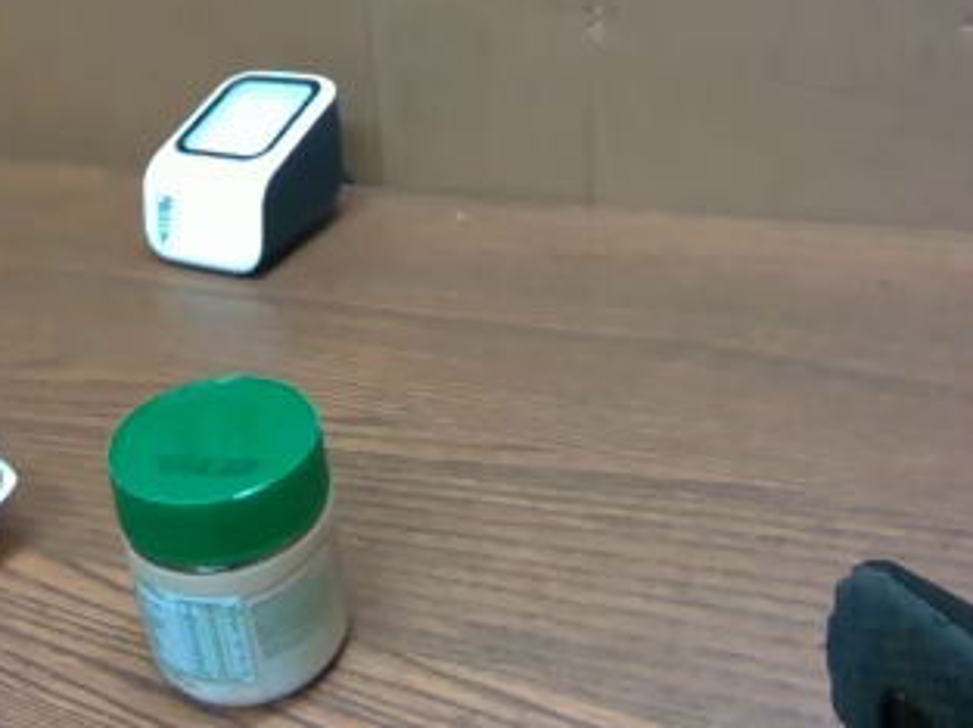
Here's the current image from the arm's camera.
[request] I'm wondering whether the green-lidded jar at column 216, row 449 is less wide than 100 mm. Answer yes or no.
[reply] yes
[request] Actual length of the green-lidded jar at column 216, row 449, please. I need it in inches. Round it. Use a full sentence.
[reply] The real-world length of the green-lidded jar at column 216, row 449 comes to approximately 4 in.
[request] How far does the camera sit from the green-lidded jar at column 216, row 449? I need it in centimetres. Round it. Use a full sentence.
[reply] The z-distance from the camera to the green-lidded jar at column 216, row 449 is 30 cm.
